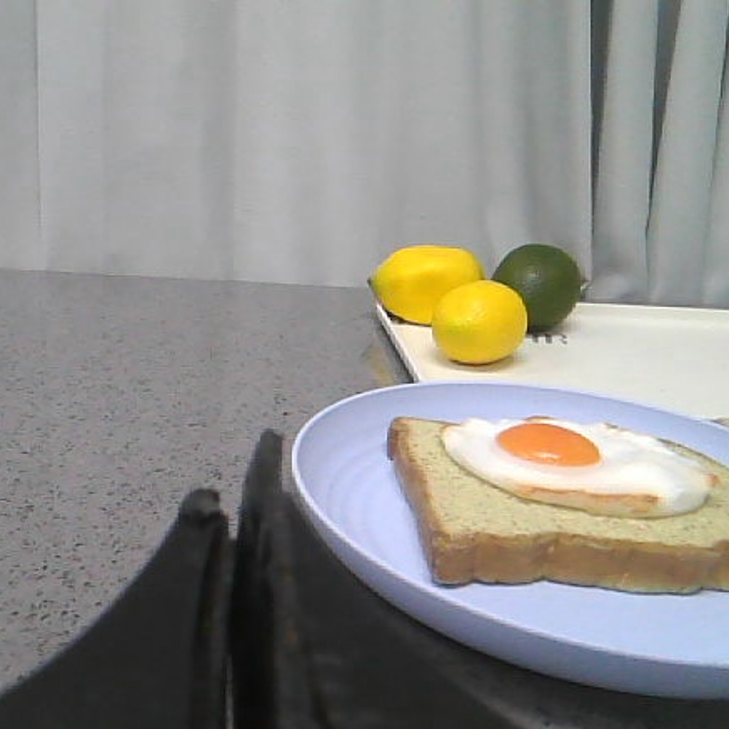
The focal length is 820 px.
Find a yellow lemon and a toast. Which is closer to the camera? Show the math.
Yellow lemon: pixel (419, 274), depth: about 63.3 cm
Toast: pixel (482, 534), depth: about 29.7 cm
Compare the depths: 29.7 < 63.3
Closer: toast
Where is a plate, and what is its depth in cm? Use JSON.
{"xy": [704, 643], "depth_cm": 27.5}
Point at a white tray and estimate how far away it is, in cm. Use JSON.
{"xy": [704, 362], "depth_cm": 58.5}
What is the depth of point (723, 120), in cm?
74.9
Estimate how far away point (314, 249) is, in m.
0.787
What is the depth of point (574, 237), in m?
0.761
